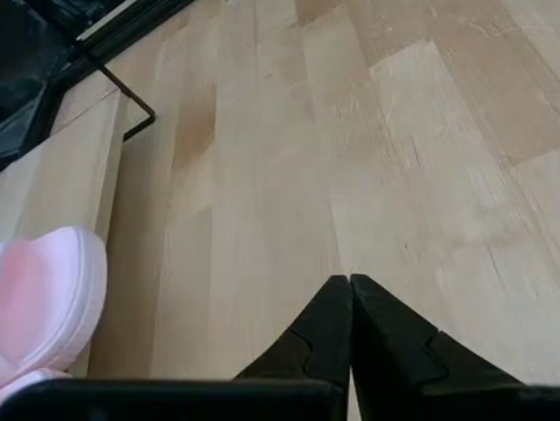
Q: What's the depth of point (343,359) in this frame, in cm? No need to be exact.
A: That's 7 cm.
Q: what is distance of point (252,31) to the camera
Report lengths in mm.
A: Its depth is about 451 mm.
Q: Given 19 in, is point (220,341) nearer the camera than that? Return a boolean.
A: True
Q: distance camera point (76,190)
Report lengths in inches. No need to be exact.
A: It's roughly 15 in from the lens.
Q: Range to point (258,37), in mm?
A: It's roughly 439 mm from the lens.
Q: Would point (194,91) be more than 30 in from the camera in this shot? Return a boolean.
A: False
